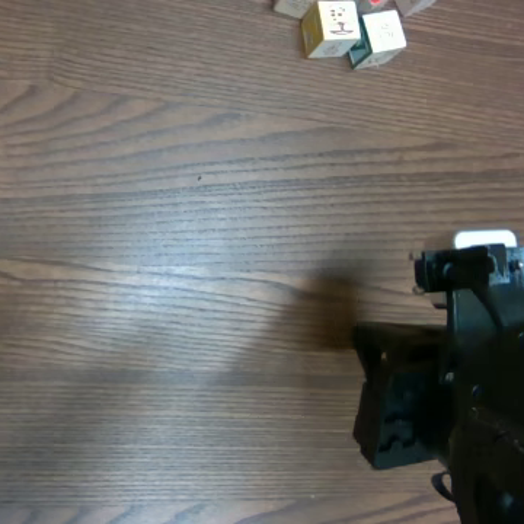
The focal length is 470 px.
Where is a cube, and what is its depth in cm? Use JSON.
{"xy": [328, 38], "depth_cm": 34.2}
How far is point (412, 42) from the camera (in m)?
0.39
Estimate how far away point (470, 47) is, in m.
0.40
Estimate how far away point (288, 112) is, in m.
0.36
